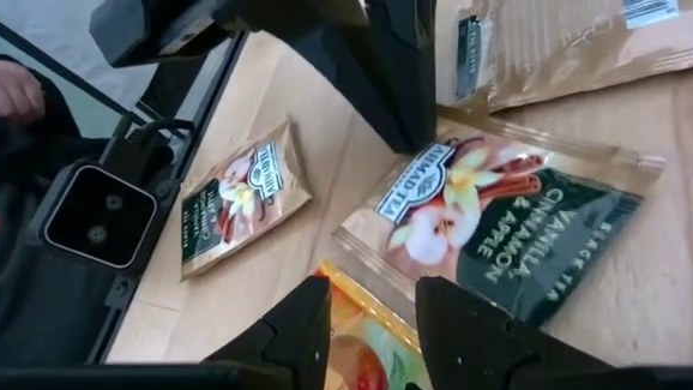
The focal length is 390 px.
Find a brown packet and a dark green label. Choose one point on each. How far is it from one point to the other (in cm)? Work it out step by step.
Brown packet: at (496, 215), depth ~ 10.5 cm
Dark green label: at (544, 233), depth ~ 9.7 cm
Gap across the image ~ 1.0 cm
Depth gap = 10.5 - 9.7 = 0.8 cm
Straight-line distance = sqrt(gap across the image**2 + depth gap**2) = sqrt(1.0**2 + 0.8**2) = 1.3 cm
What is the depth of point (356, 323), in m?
0.113
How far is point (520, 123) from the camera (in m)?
0.113
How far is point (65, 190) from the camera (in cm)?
18.6
